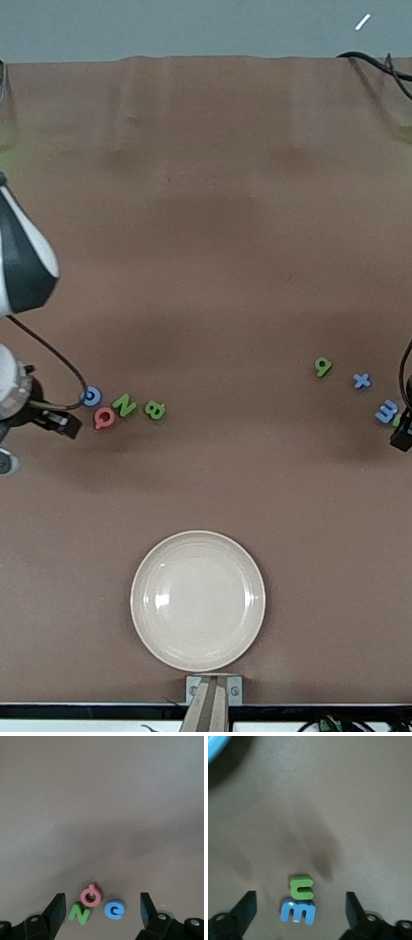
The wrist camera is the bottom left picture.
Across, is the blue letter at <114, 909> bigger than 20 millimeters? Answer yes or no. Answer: yes
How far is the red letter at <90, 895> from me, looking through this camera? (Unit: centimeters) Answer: ~27.0 centimeters
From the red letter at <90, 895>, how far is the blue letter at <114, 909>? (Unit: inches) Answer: ~1.8 inches
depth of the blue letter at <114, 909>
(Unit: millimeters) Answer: ~265 millimeters
